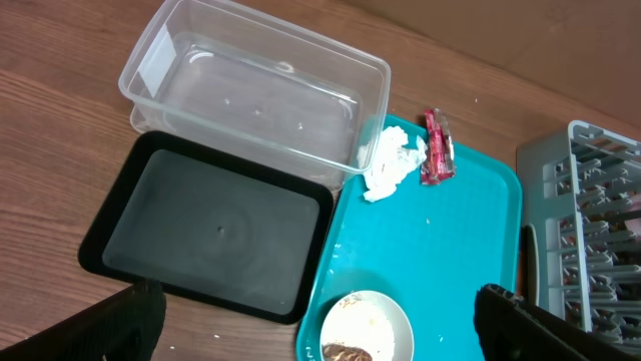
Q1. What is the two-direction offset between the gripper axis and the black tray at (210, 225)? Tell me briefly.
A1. You'd move 14.8 cm left and 17.0 cm down.

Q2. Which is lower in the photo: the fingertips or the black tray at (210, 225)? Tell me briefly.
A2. The fingertips are lower in the photo.

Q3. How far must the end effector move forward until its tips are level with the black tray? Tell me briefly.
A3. It's 29.2 cm.

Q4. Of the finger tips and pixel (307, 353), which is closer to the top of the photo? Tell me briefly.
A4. The finger tips are nearer the top of the photo than pixel (307, 353).

